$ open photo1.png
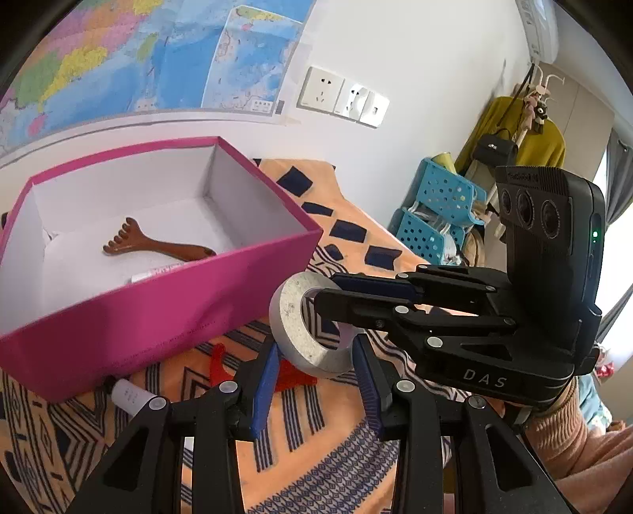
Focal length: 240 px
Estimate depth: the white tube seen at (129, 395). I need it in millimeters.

Close to 126 millimetres.

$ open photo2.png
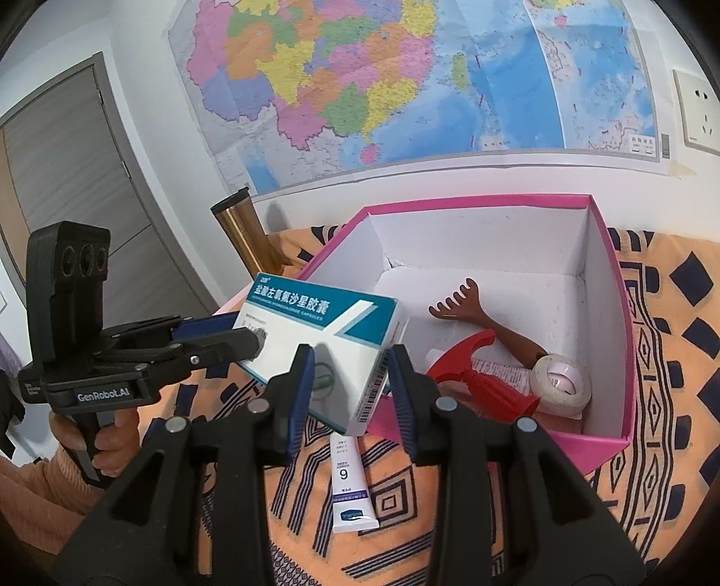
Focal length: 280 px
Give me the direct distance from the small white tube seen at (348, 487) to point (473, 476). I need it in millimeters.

That's roughly 176 millimetres.

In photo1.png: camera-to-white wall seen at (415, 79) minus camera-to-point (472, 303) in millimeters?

Approximately 313 millimetres.

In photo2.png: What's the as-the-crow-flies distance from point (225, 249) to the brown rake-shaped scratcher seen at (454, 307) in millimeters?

About 968 millimetres apart.

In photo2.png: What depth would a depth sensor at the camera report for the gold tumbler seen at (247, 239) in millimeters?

Close to 514 millimetres.

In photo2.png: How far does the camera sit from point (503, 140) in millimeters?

Depth: 256 millimetres.

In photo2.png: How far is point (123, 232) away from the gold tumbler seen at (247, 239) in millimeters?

approx 1060 millimetres

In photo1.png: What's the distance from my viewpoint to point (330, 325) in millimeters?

Somewhere near 271 millimetres.

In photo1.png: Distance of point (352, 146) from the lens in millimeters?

It's roughly 526 millimetres from the lens.

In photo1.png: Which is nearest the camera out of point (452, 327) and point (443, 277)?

Point (452, 327), I think.

